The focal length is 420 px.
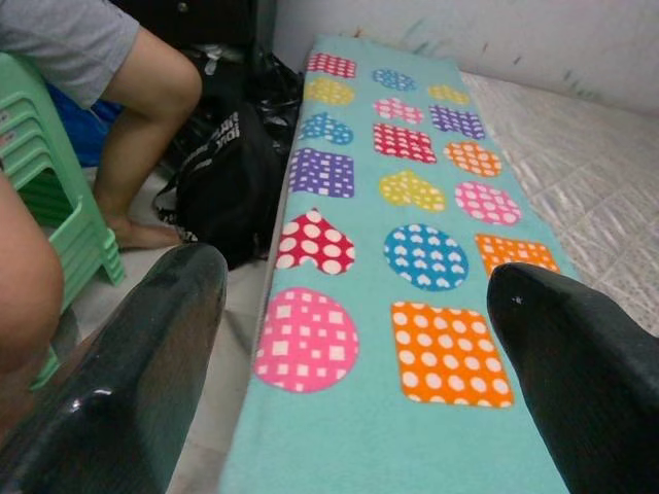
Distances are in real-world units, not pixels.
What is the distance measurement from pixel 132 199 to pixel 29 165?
0.260 meters

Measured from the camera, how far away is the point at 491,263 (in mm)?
662

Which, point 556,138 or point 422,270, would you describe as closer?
point 422,270

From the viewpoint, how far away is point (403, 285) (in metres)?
0.588

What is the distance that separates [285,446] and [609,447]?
1.245 ft

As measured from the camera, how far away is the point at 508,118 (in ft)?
3.805

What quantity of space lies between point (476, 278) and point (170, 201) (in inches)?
33.88

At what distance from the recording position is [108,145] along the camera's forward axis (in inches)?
33.77

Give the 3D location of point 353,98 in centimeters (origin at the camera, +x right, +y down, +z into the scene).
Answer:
(4.8, -35.9, 101.0)

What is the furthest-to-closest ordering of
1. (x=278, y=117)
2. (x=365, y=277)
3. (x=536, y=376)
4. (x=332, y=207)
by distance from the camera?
(x=278, y=117) → (x=332, y=207) → (x=365, y=277) → (x=536, y=376)

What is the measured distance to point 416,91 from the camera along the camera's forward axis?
113.5 cm

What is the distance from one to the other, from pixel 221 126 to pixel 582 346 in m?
1.001

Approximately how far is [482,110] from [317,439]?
1.032m

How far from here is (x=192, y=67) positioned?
2.691ft

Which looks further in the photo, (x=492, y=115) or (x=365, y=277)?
(x=492, y=115)

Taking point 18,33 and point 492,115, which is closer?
point 18,33

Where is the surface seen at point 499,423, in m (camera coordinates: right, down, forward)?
(0.182, 0.192, 0.460)

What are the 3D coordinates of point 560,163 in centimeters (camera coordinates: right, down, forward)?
(54.9, -20.5, 101.6)

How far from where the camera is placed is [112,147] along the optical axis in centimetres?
85.2

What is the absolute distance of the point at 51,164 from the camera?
730mm

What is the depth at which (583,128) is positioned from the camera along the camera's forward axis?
123.5cm

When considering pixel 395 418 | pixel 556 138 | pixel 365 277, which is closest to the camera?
pixel 395 418

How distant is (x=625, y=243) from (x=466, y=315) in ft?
1.482
